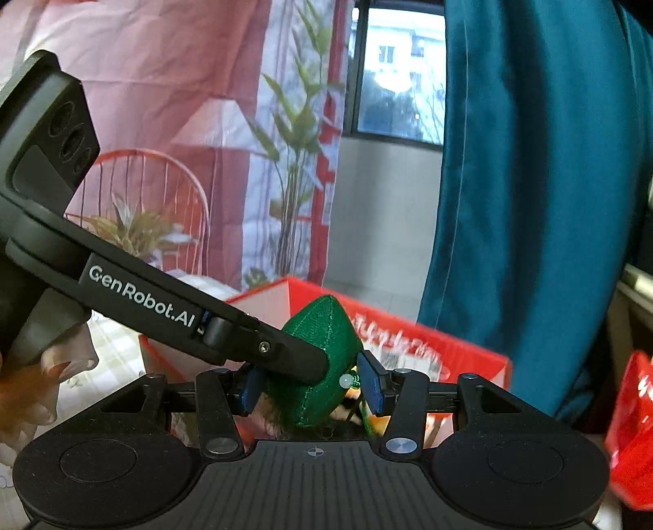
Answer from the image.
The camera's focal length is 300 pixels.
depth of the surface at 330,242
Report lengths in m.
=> 2.129 m
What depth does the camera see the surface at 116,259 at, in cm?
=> 7.1 cm
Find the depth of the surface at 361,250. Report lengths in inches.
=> 80.9 in
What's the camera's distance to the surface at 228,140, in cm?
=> 65.4 cm
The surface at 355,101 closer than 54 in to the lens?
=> nope
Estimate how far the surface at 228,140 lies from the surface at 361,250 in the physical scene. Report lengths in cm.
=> 150.6 cm
